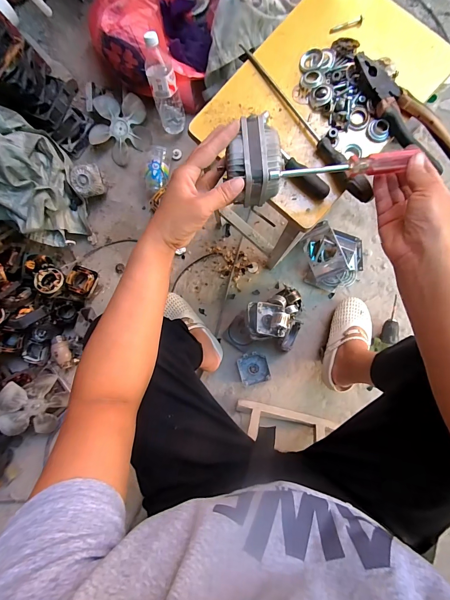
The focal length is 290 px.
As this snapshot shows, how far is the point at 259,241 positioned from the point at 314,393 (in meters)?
0.46

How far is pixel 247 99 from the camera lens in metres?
0.42

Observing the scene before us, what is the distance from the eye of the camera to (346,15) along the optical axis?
0.41 metres

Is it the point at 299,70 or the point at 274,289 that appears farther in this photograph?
the point at 274,289

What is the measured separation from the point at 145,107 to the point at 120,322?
2.563ft

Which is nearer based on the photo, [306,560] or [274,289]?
[306,560]

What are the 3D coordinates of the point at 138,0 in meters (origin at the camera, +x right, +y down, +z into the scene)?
(-0.209, -0.724, 0.705)

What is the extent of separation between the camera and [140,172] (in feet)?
2.89

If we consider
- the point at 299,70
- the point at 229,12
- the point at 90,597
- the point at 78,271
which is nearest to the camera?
the point at 90,597

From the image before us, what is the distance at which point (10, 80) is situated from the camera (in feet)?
2.27

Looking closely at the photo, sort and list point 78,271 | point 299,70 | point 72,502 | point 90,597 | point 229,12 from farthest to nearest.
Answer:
1. point 78,271
2. point 229,12
3. point 299,70
4. point 72,502
5. point 90,597

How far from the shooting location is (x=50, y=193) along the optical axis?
734 mm

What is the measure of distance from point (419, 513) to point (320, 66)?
61.0cm

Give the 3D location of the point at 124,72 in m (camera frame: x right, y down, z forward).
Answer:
(-0.265, -0.601, 0.772)

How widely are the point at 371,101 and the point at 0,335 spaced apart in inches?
40.09

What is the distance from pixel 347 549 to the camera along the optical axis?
0.22 m

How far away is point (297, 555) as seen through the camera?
0.23 m

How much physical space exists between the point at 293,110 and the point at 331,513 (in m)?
0.49

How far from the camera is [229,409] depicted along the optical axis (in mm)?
844

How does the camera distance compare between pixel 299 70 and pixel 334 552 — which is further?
pixel 299 70

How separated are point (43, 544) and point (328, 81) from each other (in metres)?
0.58

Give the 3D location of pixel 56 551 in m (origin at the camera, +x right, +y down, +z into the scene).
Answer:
(-0.105, 0.156, 0.182)

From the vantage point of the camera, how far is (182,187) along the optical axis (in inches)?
12.93
